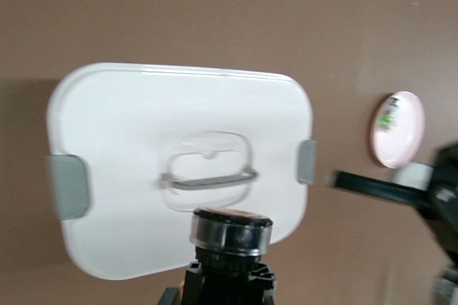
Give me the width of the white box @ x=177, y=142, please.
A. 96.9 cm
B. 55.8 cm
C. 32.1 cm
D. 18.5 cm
C
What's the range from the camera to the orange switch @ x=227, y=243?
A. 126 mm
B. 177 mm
A
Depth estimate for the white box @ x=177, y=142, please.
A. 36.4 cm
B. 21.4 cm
A
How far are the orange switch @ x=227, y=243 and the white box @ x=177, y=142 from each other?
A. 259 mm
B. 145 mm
A
